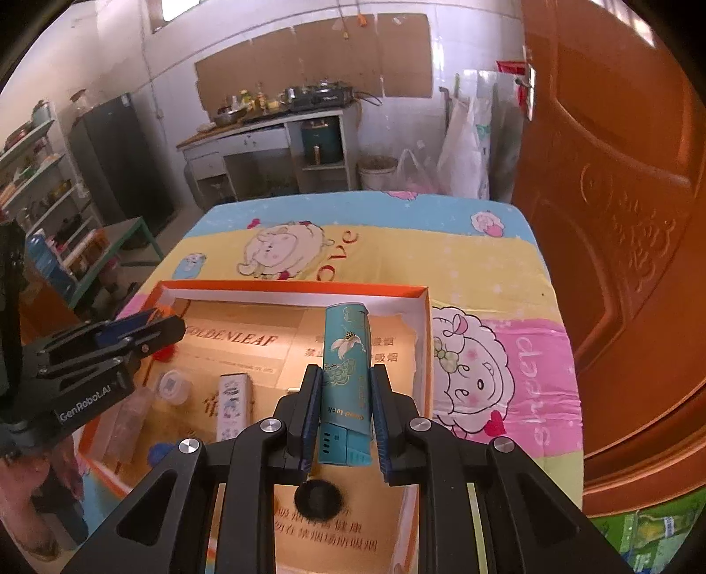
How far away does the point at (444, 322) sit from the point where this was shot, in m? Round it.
0.23 m
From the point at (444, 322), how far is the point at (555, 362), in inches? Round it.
4 in
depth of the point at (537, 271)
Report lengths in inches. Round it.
10 in
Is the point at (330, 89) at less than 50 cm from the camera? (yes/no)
no
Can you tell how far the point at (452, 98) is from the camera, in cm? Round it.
132 cm
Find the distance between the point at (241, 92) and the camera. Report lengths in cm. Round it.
147 cm
